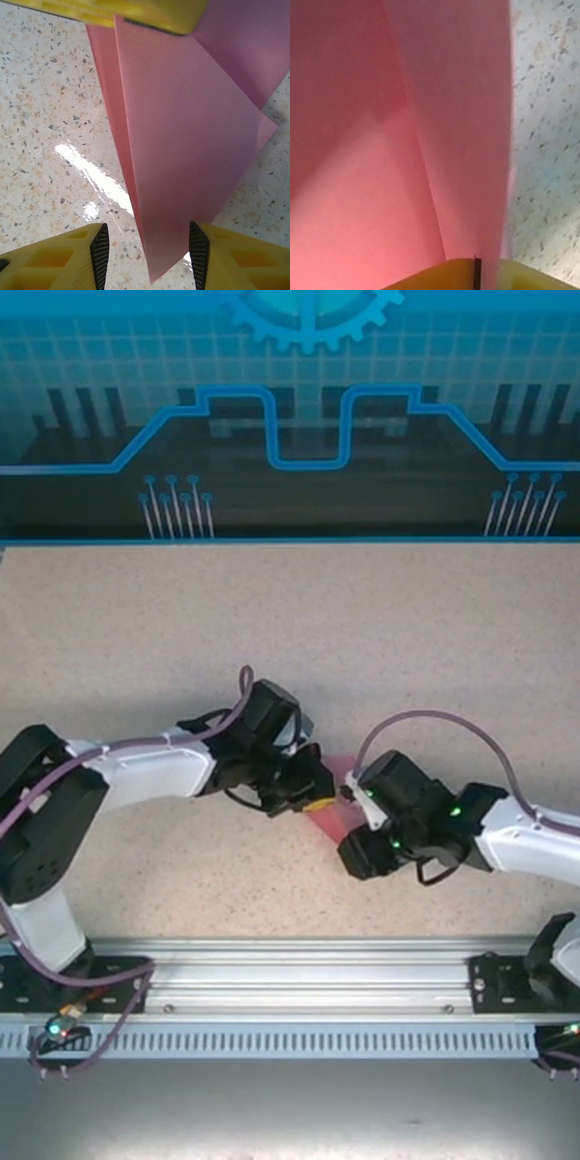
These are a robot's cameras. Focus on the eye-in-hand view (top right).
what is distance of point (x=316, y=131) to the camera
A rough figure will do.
113 mm.
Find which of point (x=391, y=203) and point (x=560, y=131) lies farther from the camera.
Point (x=560, y=131).
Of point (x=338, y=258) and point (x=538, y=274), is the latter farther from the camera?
Nope.
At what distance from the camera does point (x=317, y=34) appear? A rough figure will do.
102 mm.
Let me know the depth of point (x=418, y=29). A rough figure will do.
107 mm.
